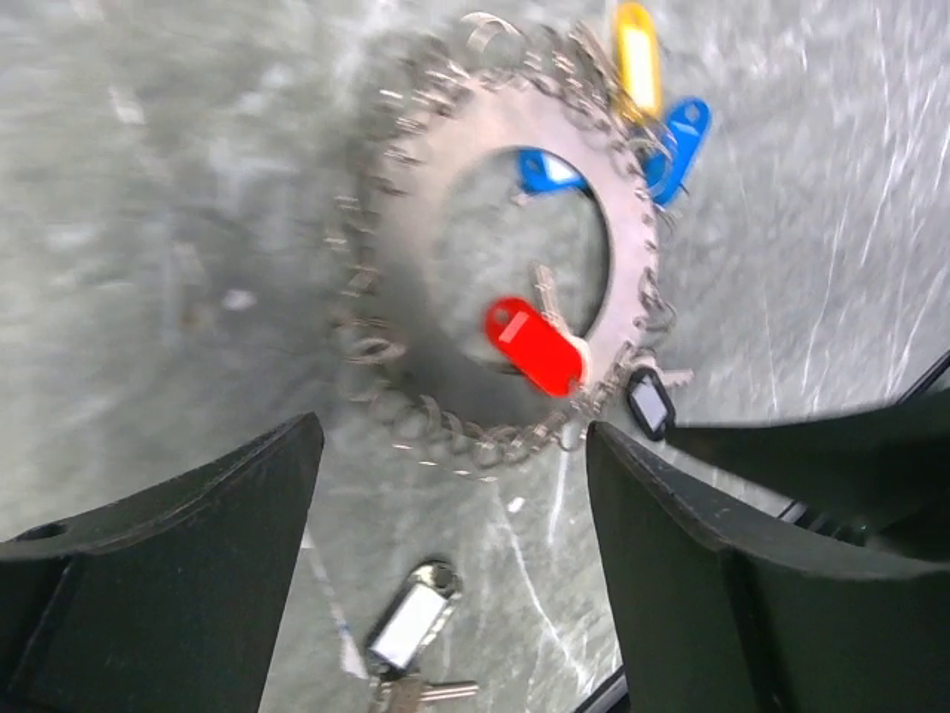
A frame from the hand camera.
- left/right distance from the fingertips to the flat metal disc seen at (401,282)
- 20mm to the left
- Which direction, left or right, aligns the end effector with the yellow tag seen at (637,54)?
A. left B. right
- B
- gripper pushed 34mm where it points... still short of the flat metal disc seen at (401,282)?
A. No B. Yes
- B
